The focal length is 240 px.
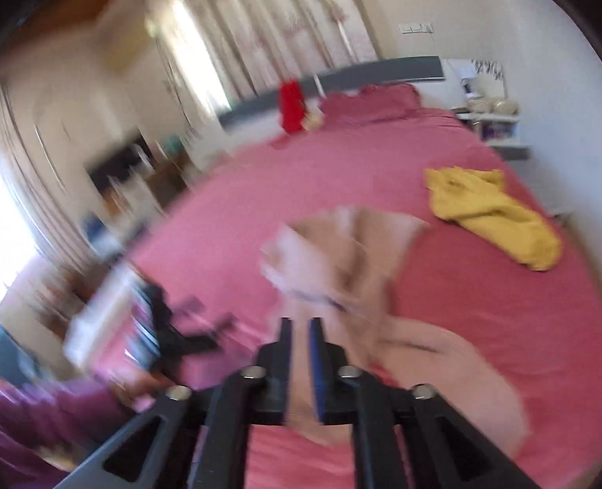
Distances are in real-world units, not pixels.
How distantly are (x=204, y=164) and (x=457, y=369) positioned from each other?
8.420 ft

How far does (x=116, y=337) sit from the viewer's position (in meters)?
0.698

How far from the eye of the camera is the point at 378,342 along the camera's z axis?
0.343 metres

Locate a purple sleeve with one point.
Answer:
(41,414)

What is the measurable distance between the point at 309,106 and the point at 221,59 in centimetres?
91.6

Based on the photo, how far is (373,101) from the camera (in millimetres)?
1428

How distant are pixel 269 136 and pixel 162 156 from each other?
3.958ft

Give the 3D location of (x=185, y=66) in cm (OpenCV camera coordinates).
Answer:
(-107.7, -171.3, 164.7)

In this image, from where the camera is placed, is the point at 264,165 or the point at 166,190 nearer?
the point at 264,165

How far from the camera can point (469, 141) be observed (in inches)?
32.65

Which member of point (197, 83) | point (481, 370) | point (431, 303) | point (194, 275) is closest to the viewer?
point (481, 370)

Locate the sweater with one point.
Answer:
(343,253)

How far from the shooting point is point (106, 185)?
1.745m

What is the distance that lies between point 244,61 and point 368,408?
2.221 metres

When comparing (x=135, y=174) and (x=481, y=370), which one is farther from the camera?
(x=135, y=174)

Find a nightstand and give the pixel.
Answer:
(496,131)

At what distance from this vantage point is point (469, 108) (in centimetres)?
122.4

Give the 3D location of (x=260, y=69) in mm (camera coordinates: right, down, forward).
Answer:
(-327, -1433, 1590)

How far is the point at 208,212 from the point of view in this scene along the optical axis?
3.887 feet

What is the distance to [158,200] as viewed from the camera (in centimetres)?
207.5
